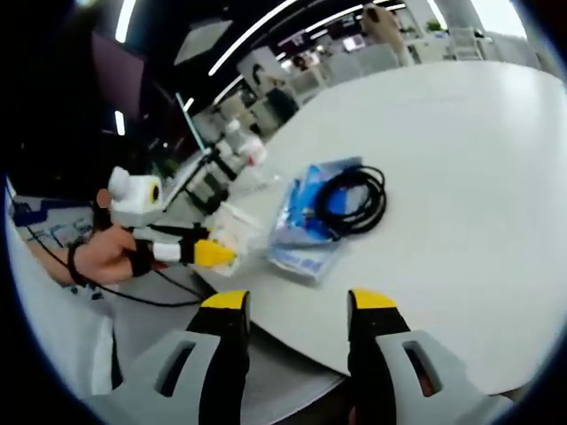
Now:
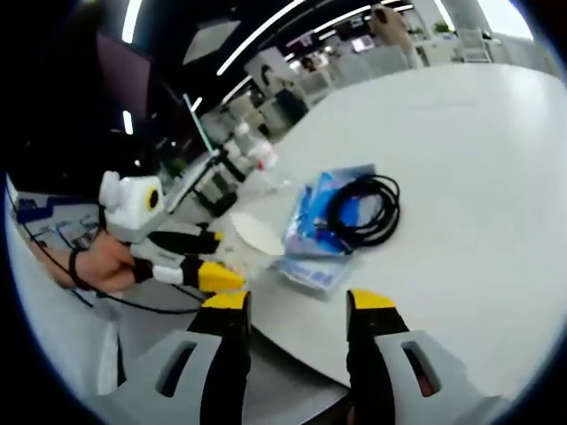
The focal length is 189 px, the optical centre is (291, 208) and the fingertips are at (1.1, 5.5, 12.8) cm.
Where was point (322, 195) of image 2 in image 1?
[311, 187]
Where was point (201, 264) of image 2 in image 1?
[197, 242]
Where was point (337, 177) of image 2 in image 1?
[325, 170]
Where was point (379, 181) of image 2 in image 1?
[366, 172]
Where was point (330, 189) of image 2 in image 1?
[318, 181]
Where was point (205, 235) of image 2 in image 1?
[199, 229]
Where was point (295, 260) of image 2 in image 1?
[285, 249]
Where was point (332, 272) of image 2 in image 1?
[321, 259]
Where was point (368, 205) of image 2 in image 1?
[355, 195]
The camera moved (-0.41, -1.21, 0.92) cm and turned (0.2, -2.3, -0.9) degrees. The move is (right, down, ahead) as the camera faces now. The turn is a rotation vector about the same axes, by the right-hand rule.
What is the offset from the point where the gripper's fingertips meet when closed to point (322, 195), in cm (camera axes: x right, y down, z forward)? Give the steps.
Same point in image 1: (311, 187)
Lens distortion: small
Corrected for the turn = (311, 187) rotated by (-0.2, 2.3, 0.9) degrees = (319, 188)
Shift in y = 188 - 195 = -7 px, too small to triangulate
Estimated depth ≈ 28.4 cm
Right of the camera = (x - centre x) * depth / focal length = (322 - 291) * 28.4 / 189 = 4.7 cm
Down from the camera = (y - centre y) * depth / focal length = (195 - 208) * 28.4 / 189 = -2.0 cm
From the fingertips = (right, down, depth) - fingertips = (4.7, -2.0, 28.4) - (1.1, 5.5, 12.8) = (3.6, -7.5, 15.6) cm
Between the fingers? no
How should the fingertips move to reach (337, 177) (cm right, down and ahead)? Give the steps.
Same point in image 1: (325, 170)
Lens distortion: small
Corrected for the turn = (325, 170) rotated by (-0.2, 2.3, 0.9) degrees = (333, 171)
Shift in y = 171 - 177 = -6 px, too small to triangulate
Estimated depth ≈ 29.8 cm
Right of the camera ≈ 7.6 cm
Down from the camera ≈ -5.0 cm
From the fingertips = (right, down, depth) - fingertips = (7.6, -5.0, 29.8) - (1.1, 5.5, 12.8) = (6.5, -10.5, 17.0) cm
Between the fingers? no
